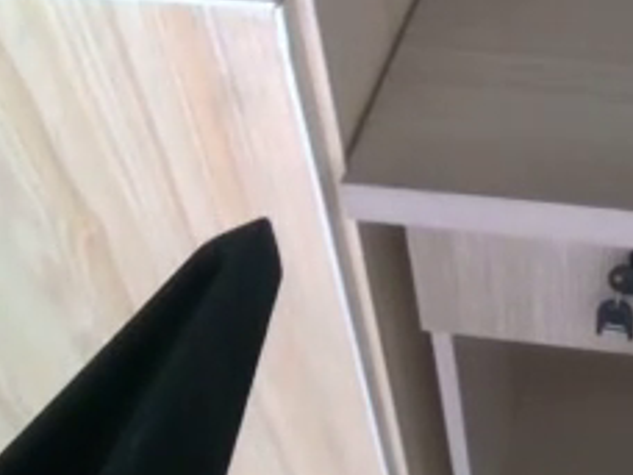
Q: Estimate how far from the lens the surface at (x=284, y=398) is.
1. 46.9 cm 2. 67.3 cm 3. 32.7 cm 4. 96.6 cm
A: 2. 67.3 cm
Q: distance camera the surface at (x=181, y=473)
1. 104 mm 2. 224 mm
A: 1. 104 mm
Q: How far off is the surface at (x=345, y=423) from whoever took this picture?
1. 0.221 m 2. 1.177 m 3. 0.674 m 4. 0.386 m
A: 3. 0.674 m
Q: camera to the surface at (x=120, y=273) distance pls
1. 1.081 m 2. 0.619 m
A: 2. 0.619 m
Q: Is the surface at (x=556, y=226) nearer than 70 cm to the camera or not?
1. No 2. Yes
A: 2. Yes
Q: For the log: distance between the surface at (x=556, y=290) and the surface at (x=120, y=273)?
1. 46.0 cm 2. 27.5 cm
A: 2. 27.5 cm
